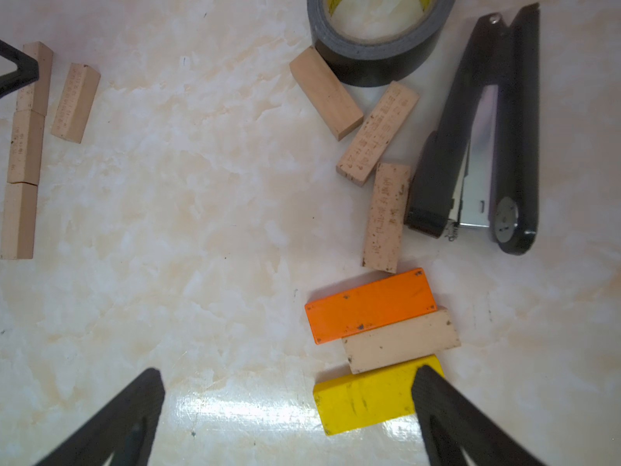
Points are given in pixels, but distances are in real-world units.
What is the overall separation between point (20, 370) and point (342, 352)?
0.329 metres

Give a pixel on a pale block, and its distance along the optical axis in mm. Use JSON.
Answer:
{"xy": [401, 341], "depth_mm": 191}

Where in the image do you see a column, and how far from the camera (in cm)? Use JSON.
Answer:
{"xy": [22, 153], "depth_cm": 24.8}

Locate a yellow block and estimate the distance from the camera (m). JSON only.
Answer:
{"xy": [361, 397], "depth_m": 0.189}

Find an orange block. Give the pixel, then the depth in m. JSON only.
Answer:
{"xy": [370, 304], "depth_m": 0.196}

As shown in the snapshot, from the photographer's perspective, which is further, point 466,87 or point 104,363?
point 104,363

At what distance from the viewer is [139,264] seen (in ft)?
0.772

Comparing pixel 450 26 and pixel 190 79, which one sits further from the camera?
pixel 190 79

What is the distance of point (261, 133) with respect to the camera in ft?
0.770

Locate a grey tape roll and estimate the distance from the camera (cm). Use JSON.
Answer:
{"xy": [372, 53], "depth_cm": 19.8}

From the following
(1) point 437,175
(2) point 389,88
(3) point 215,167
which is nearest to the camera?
(1) point 437,175

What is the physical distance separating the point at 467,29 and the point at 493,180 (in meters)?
0.124

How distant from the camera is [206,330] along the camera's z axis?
22.2 cm

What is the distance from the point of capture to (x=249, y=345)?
8.52 inches

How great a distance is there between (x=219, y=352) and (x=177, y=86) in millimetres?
243

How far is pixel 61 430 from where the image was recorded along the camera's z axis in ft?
0.746

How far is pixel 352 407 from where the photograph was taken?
18.9cm

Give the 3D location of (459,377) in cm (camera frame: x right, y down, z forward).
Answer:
(10.4, 9.6, 19.8)

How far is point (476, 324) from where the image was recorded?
0.656ft

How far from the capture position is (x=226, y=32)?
0.250m

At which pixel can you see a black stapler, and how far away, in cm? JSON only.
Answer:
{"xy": [478, 133], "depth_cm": 19.1}

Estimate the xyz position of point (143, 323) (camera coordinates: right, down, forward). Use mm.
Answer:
(-157, 79, 229)

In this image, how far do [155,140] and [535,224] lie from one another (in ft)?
1.012
